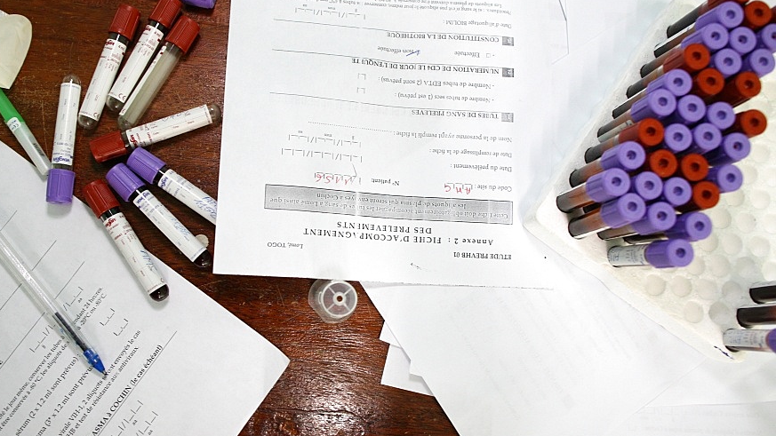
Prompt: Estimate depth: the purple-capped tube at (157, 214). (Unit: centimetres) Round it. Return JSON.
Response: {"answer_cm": 43}

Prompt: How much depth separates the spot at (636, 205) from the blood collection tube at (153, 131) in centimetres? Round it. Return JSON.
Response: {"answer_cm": 6}

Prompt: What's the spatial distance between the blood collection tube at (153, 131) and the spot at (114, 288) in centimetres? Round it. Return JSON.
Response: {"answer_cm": 9}

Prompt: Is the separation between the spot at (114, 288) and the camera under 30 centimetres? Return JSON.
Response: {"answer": false}

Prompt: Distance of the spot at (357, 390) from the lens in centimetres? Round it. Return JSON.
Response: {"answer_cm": 44}

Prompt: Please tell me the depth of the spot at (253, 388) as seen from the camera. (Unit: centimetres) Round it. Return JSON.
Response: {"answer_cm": 43}

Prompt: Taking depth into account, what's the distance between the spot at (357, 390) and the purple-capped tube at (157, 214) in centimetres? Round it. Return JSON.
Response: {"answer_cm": 15}

